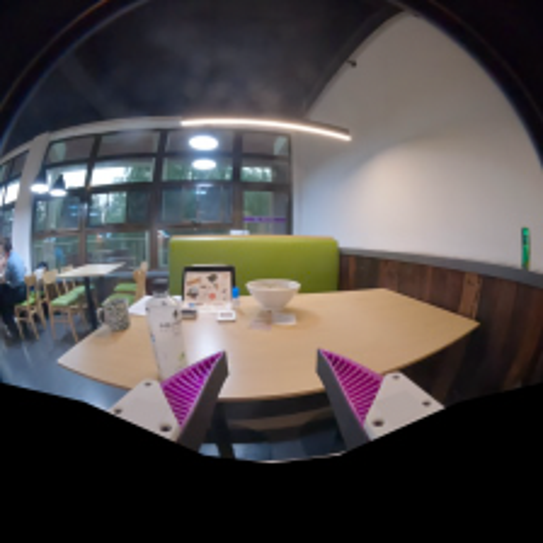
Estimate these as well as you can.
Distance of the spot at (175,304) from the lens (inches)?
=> About 13.8 inches.
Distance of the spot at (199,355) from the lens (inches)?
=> About 18.4 inches.
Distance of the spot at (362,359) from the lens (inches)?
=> About 17.1 inches.
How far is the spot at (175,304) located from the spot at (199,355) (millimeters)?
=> Just about 187 millimeters.
